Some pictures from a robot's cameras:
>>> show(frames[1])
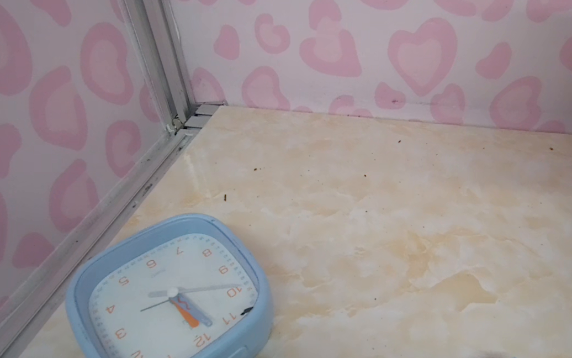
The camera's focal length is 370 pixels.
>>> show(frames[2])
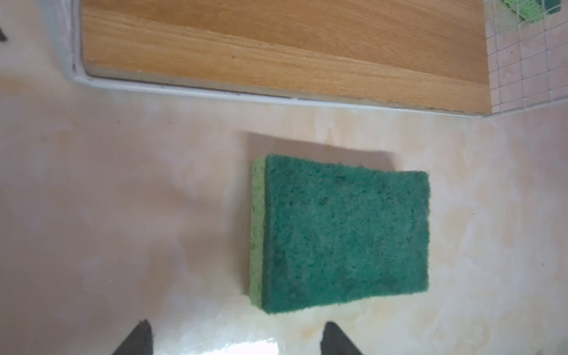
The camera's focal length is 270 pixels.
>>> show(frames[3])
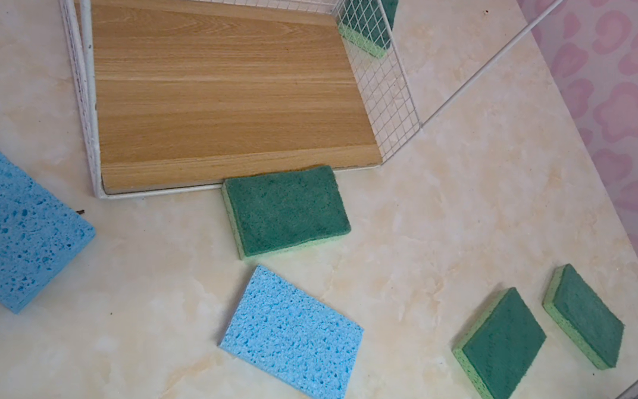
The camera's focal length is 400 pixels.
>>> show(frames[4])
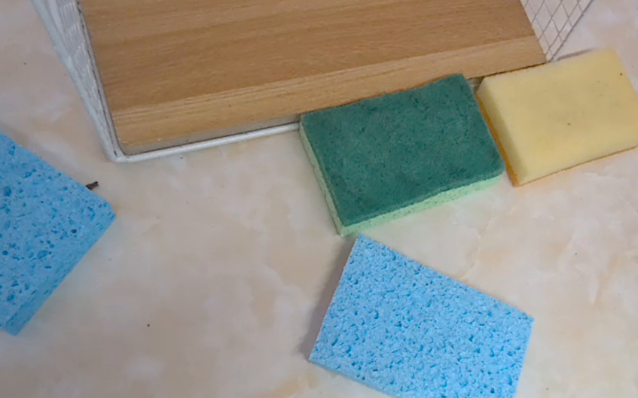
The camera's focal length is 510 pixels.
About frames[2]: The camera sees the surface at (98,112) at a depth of 10 centimeters.
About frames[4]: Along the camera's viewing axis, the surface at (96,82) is 33 centimeters out.
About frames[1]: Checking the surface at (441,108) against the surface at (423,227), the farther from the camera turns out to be the surface at (441,108).
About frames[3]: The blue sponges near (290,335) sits 34 centimeters from the camera.
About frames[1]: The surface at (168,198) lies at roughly 34 centimeters from the camera.
